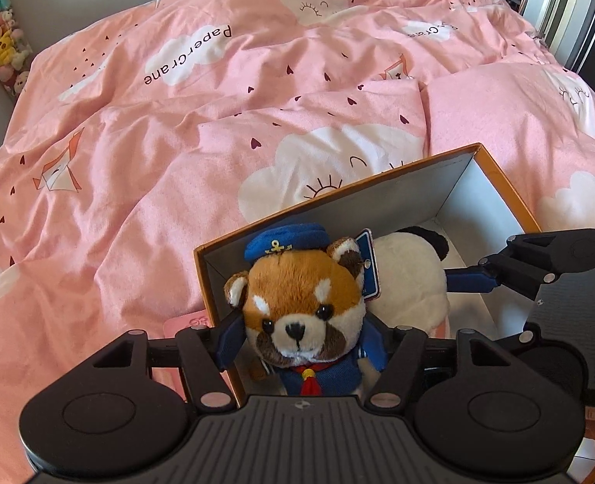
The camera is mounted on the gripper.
[INFO] distance camera to pixel [367, 116]: 326mm.
[INFO] deeper of pixel [197, 84] and pixel [126, 376]: Pixel [197, 84].
[INFO] pixel [310, 62] z-depth: 373mm.
[INFO] pixel [480, 213] depth from viewpoint: 208mm.
[INFO] lens-to-pixel [314, 238] distance: 150mm.
[INFO] estimated depth of pixel [342, 121]: 310mm.
[INFO] pixel [480, 213] ↔ pixel [197, 84] distance: 427mm.
